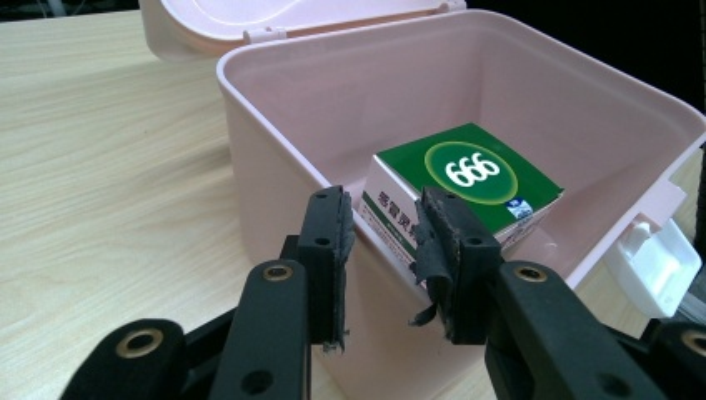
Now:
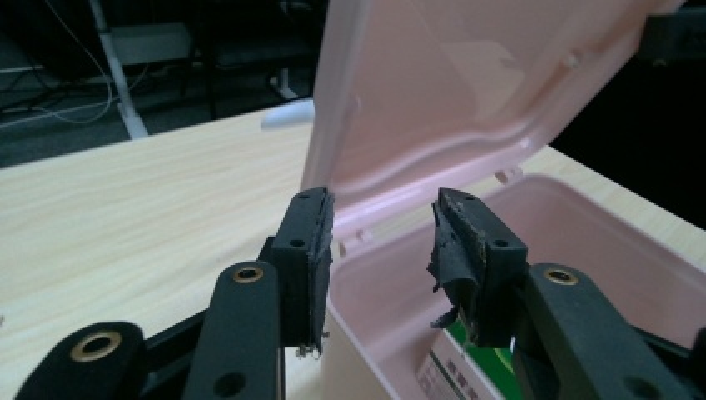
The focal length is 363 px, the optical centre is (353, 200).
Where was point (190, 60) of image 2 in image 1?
out of view
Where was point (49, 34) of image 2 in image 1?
out of view
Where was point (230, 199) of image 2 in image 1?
[159, 78]
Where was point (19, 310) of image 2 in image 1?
out of view
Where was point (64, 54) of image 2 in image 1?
out of view
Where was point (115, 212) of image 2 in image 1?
[16, 84]
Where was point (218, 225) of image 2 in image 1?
[143, 101]
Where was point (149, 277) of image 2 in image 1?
[55, 144]
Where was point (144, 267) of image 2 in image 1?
[50, 135]
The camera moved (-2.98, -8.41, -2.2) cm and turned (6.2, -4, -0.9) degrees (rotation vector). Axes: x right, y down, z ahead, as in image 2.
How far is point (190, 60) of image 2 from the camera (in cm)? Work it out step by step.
Match in image 1: out of view, so can't triangulate
Depth by eye: about 145.5 cm
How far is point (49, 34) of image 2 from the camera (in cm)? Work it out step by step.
Match in image 1: out of view, so can't triangulate
Depth by eye: about 150.1 cm
